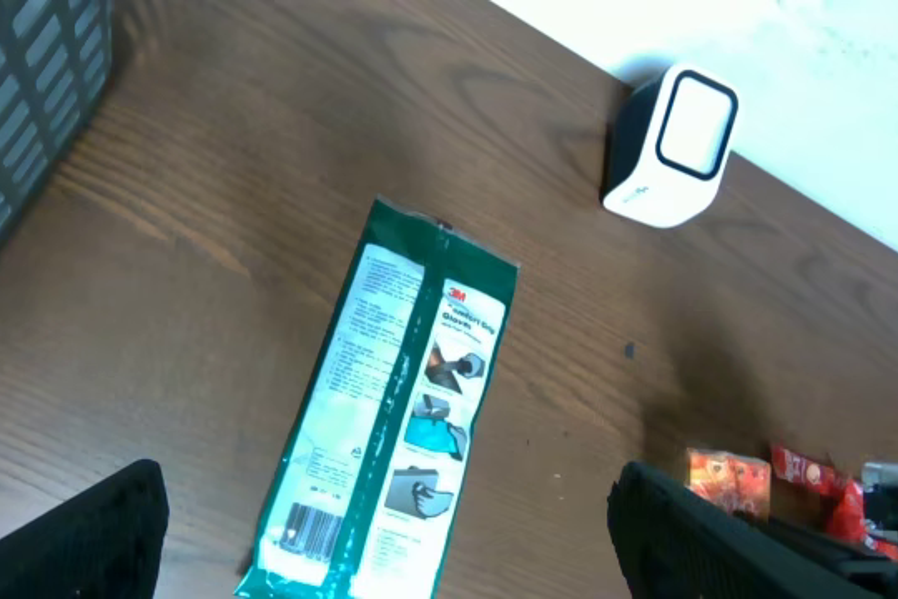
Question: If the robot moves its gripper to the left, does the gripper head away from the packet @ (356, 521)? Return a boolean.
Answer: False

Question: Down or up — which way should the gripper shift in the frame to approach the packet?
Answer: down

